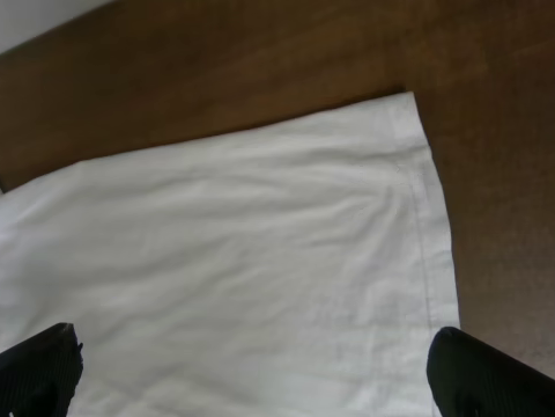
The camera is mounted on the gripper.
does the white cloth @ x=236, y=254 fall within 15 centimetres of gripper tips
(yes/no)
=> no
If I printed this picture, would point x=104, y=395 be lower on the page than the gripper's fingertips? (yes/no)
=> yes
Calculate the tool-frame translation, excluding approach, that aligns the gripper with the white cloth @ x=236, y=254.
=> left: 1.6 centimetres and down: 9.0 centimetres
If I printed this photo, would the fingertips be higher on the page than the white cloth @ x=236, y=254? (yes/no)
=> no
